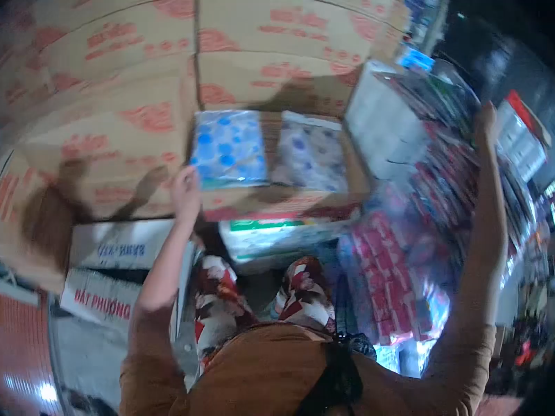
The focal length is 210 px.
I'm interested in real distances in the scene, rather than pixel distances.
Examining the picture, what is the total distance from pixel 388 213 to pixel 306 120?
42.6 centimetres

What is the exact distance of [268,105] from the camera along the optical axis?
720 mm

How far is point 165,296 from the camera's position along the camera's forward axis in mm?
312

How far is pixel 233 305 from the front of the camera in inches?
20.75

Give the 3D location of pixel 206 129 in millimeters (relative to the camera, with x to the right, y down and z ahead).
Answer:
(-204, -231, 569)

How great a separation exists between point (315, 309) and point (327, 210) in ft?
1.008

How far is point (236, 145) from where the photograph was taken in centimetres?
56.8

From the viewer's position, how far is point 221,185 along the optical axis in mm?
513

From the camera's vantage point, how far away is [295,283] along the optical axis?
0.653 metres

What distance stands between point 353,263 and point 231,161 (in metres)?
0.497

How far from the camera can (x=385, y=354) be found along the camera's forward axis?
56.5 cm

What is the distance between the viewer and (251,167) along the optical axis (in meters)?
0.548

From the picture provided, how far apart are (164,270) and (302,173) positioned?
16.25 inches

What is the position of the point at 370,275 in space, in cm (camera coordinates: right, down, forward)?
(28.8, 20.5, 59.0)

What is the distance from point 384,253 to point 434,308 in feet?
0.756

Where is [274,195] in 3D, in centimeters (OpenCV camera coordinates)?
(-0.9, -3.3, 55.7)

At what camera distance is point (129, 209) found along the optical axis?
0.604 m
